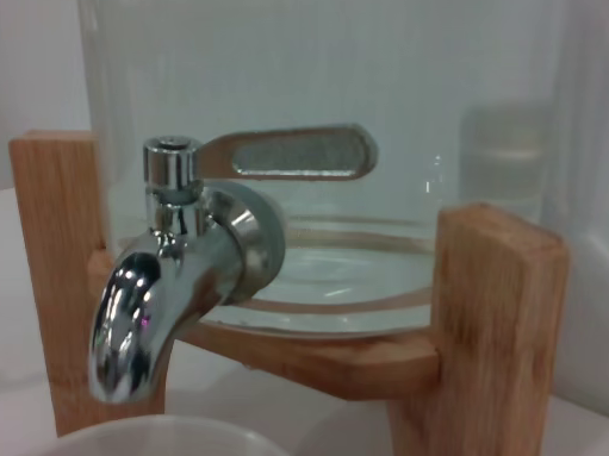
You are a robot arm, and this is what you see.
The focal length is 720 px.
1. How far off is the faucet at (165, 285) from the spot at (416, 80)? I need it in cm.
9.1 cm
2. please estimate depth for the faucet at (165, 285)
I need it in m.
0.166 m
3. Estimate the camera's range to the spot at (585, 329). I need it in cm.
35.1 cm
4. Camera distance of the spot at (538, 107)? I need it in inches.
10.0 in
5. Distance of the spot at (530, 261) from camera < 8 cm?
No
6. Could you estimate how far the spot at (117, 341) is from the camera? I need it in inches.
6.4 in
